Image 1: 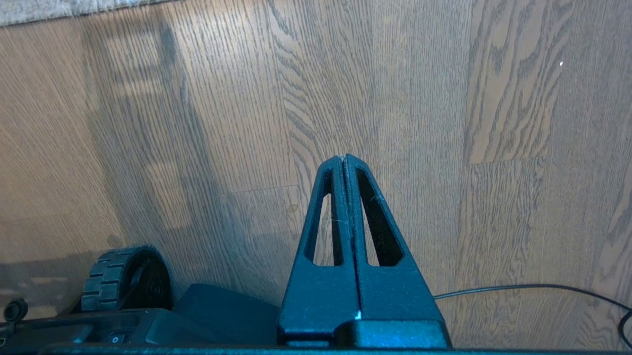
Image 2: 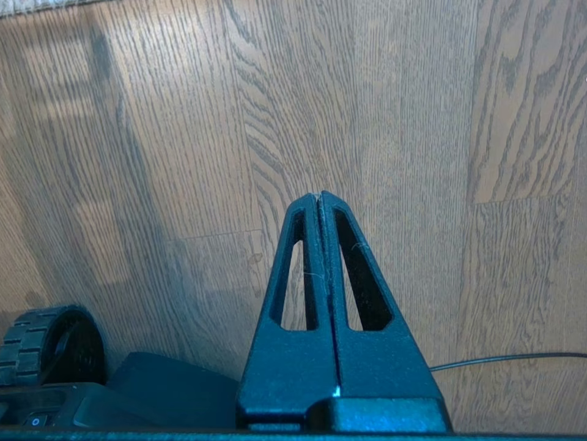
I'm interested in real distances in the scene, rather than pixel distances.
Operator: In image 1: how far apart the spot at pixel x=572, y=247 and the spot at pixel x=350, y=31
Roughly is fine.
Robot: 52 cm
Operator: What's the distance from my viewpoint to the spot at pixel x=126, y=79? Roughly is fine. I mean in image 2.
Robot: 42 cm from the camera.
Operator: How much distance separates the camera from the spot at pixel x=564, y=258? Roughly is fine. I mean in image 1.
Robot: 55 cm, roughly.
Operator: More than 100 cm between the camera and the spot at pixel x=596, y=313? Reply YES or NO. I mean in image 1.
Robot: NO
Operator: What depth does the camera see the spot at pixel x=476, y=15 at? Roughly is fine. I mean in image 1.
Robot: Approximately 39 cm.
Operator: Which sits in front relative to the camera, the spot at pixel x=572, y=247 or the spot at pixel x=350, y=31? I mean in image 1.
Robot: The spot at pixel x=350, y=31 is closer.
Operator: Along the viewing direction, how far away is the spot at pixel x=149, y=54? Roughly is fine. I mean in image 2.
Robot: It's 41 cm away.
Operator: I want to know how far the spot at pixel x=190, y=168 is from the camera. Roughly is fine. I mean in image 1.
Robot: Somewhere near 49 cm.
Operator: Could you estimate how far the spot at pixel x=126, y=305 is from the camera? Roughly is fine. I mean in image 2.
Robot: It's roughly 54 cm from the lens.
